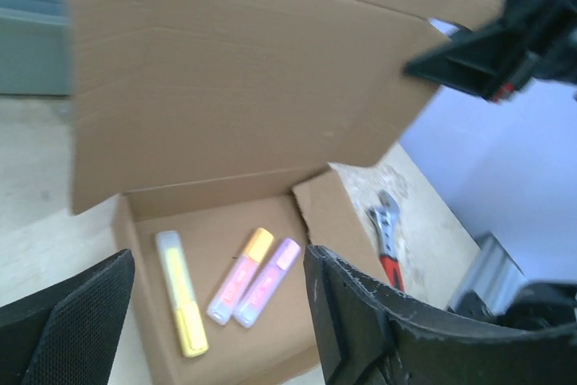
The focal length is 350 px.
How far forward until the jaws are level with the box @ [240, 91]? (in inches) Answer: 6.0 inches more.
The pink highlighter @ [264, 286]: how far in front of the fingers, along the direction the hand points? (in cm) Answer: Around 8.8 centimetres to go.
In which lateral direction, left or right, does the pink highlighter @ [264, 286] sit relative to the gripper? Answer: Looks like right.
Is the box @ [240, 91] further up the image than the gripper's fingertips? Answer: Yes.
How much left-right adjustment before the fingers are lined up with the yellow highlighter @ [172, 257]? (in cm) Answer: Estimate: 5.9 centimetres to the left.
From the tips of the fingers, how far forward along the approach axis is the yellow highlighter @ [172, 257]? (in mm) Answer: 96 millimetres or so.
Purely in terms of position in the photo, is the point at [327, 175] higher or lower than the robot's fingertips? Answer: The point at [327, 175] is higher in the photo.
